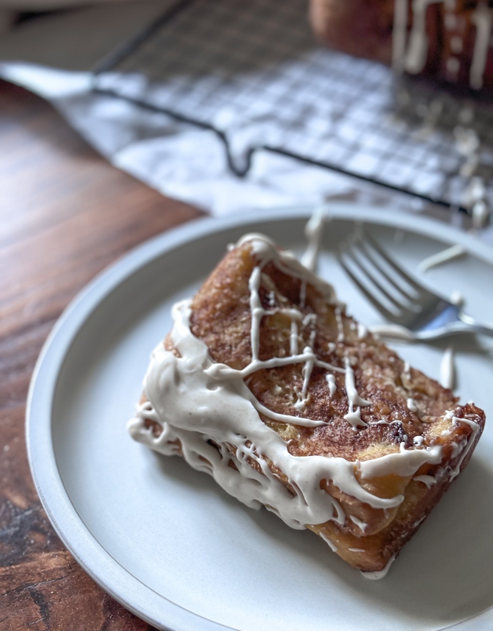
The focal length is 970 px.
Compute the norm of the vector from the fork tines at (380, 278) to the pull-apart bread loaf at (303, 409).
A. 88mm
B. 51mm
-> A. 88mm
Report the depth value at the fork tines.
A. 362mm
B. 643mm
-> A. 362mm
